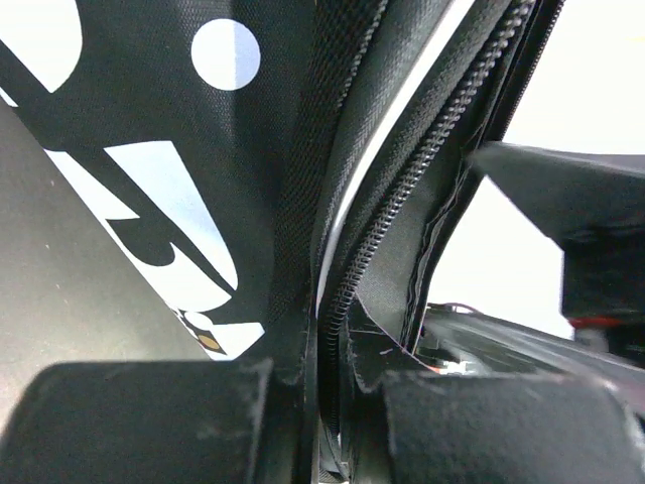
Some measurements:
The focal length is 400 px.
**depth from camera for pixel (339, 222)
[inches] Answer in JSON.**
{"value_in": 3.8}

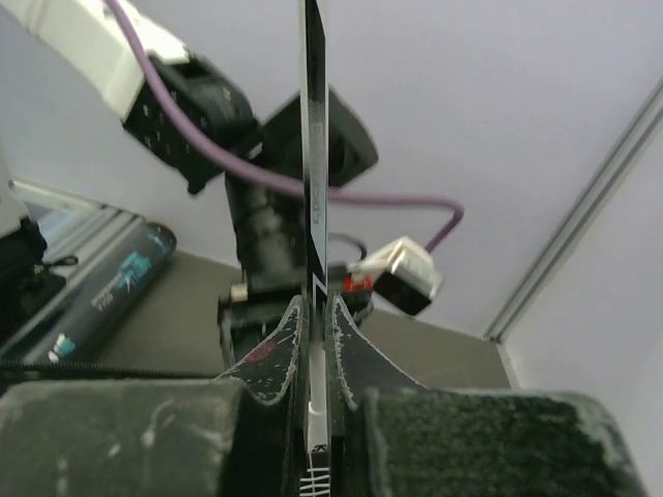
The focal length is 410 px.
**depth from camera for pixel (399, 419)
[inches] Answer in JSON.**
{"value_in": 1.3}

